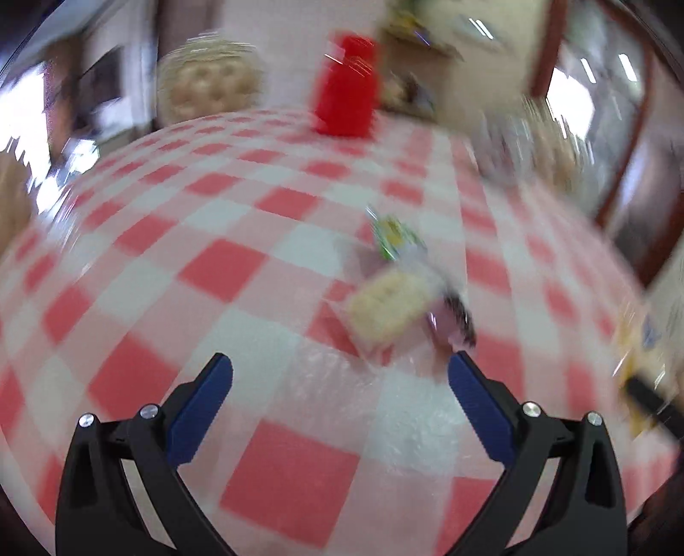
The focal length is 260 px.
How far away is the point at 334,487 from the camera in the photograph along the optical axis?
3.94 inches

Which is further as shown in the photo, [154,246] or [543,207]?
[543,207]

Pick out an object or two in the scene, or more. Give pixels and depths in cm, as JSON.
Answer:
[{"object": "wafer pack", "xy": [391, 308], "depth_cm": 14.6}, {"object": "green packet", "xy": [396, 235], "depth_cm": 20.7}, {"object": "dark candy", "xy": [458, 314], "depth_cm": 16.2}]

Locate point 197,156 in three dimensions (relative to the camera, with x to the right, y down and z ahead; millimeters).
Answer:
(-236, -205, 351)

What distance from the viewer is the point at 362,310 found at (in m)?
0.146

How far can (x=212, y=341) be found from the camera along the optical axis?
14.6cm

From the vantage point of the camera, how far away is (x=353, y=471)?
0.353 feet

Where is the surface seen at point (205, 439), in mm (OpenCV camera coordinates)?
(-70, 81, 105)

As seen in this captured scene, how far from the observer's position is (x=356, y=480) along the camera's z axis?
10.4 cm

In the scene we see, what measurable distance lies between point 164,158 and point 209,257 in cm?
30.8

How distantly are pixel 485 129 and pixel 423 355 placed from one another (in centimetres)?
50.9

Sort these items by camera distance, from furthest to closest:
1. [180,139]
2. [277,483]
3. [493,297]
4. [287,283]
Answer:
[180,139] → [493,297] → [287,283] → [277,483]

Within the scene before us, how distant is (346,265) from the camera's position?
0.699 feet

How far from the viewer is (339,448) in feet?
0.379

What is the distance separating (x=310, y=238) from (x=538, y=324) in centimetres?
23.1

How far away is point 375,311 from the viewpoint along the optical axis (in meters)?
0.145

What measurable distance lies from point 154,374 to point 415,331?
0.567ft

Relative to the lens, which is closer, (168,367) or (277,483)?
(277,483)
